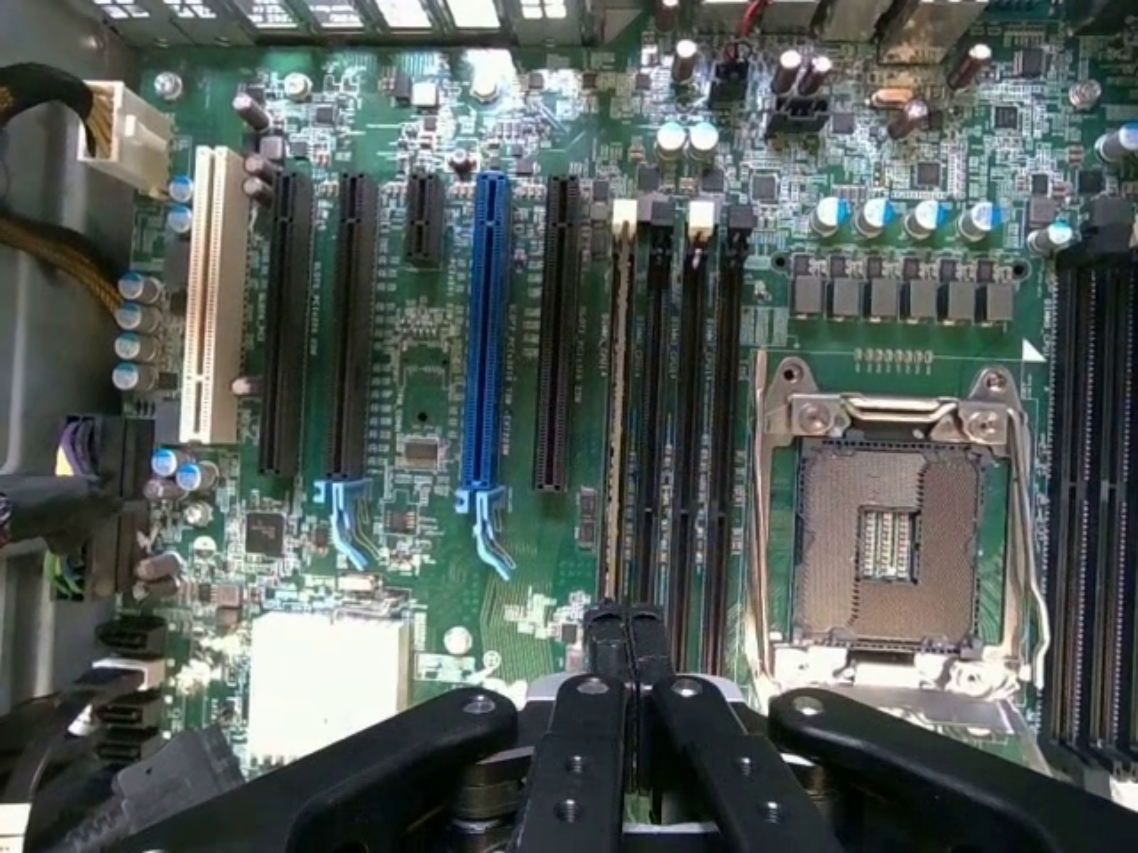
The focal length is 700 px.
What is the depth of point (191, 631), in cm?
21.4
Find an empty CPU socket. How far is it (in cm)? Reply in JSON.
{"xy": [889, 535], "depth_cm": 19.6}
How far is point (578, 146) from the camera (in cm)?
20.6
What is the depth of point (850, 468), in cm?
19.6
